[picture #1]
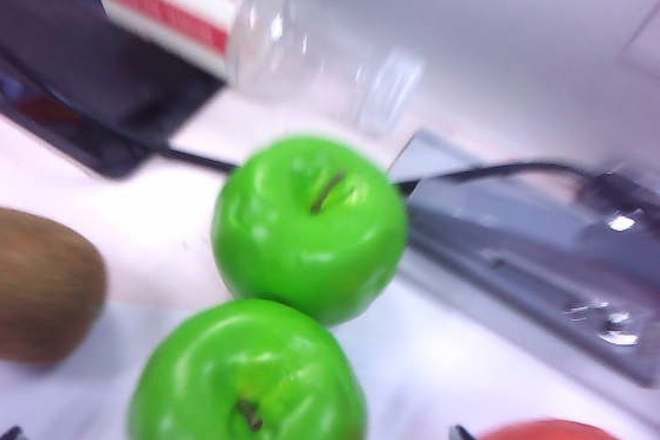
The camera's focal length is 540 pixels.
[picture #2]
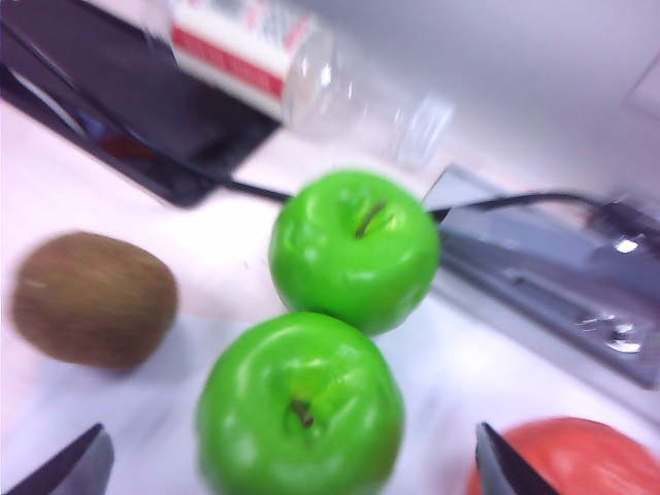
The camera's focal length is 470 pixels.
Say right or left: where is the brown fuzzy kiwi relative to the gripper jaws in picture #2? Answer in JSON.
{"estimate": "left"}

